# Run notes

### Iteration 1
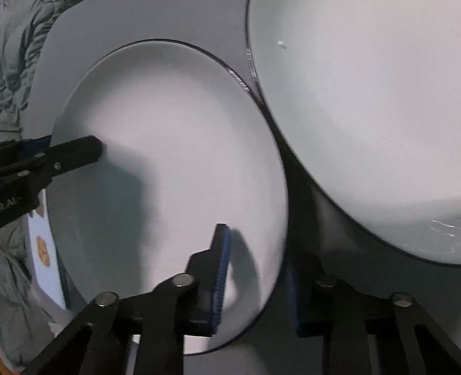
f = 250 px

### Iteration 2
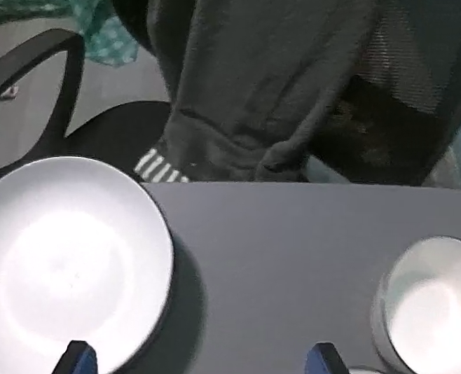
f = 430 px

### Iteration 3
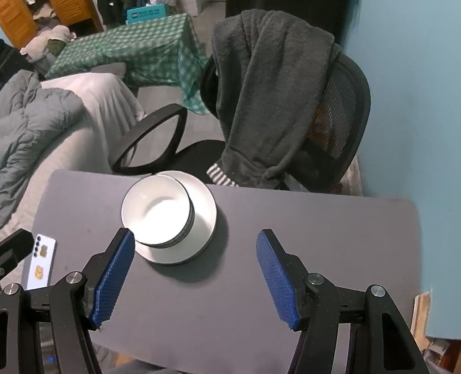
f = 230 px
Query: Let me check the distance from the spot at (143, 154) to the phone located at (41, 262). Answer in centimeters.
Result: 97.3 cm.
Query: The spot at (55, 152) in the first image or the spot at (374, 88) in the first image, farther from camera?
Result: The spot at (55, 152) in the first image.
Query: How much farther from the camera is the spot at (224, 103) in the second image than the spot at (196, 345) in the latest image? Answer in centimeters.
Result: 17.8 cm.
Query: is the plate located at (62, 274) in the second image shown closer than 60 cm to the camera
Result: Yes.
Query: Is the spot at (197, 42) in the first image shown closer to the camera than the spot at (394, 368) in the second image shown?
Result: Yes.
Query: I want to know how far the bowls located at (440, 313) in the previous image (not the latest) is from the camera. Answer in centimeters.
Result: 30.2 cm.
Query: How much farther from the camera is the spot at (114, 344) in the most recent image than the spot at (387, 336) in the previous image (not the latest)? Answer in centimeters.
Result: 5.2 cm.
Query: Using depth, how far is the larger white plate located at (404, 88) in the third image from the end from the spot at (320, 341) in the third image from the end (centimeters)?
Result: 14.5 cm.
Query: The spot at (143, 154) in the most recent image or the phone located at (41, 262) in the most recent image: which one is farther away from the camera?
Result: The spot at (143, 154) in the most recent image.
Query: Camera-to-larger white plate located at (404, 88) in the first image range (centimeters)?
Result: 9.1 cm.
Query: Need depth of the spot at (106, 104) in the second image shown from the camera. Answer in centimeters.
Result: 122.1 cm.
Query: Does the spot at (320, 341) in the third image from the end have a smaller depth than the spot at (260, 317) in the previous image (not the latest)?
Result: Yes.
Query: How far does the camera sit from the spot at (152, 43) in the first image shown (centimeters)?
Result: 12.0 cm.
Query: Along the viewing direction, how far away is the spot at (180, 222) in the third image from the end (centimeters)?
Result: 15.2 cm.
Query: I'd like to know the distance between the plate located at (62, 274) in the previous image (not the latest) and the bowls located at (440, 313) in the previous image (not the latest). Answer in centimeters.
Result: 29.4 cm.
